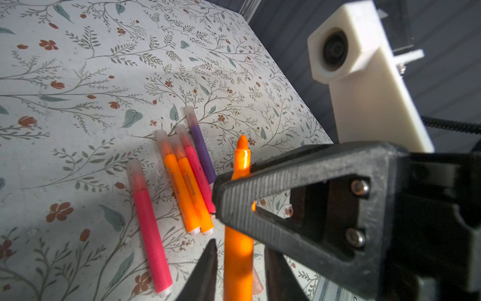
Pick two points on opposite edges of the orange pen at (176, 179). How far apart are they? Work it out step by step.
Real size: about 13.4 cm
Opposite edges: (160, 129), (195, 233)
Apparent size = sqrt((195 - 160)^2 + (233 - 129)^2) = 110 px
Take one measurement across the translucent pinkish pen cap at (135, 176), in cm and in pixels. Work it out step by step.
Real size: about 3.6 cm
Opposite edges: (131, 160), (139, 191)
Apparent size = sqrt((139 - 131)^2 + (191 - 160)^2) = 32 px
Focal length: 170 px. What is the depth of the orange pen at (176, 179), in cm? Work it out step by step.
Distance from the camera = focal length * real size / apparent size = 170 * 13.4 / 110 = 20.7 cm
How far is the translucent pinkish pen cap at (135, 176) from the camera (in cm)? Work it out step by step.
Distance from the camera = focal length * real size / apparent size = 170 * 3.6 / 32 = 19.1 cm
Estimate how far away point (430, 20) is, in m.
0.424
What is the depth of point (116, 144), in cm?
20.3
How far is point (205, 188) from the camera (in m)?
0.228
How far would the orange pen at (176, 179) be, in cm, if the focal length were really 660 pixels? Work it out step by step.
Distance from the camera = focal length * real size / apparent size = 660 * 13.4 / 110 = 80.4 cm
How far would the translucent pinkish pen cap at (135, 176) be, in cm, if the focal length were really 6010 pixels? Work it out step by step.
Distance from the camera = focal length * real size / apparent size = 6010 * 3.6 / 32 = 676.1 cm
